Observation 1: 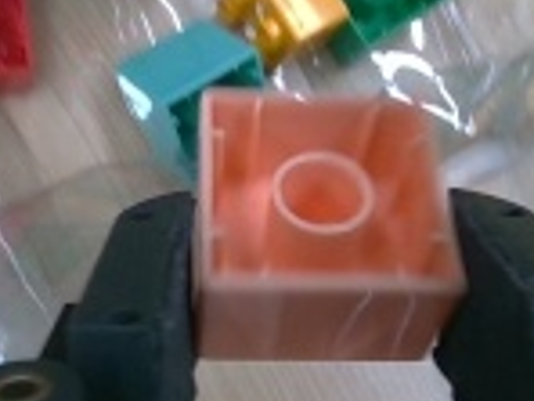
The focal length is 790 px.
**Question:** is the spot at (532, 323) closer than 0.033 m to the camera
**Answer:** nope

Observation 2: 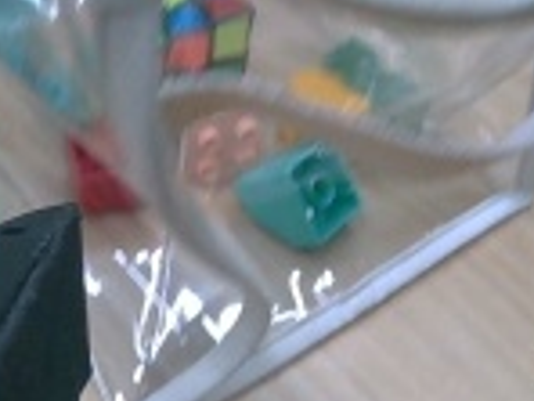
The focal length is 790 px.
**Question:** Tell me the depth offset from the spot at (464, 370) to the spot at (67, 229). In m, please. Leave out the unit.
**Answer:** -0.190

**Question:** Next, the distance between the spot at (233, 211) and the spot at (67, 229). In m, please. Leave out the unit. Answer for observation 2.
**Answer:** 0.221

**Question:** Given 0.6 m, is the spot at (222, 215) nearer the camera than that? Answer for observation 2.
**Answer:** yep

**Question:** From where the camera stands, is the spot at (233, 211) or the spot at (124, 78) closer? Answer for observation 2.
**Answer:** spot at (124, 78)

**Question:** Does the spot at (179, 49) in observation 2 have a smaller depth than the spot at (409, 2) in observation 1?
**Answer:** nope

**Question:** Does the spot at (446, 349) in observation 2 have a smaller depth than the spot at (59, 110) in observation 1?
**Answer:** nope

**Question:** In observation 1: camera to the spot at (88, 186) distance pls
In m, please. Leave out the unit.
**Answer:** 0.229

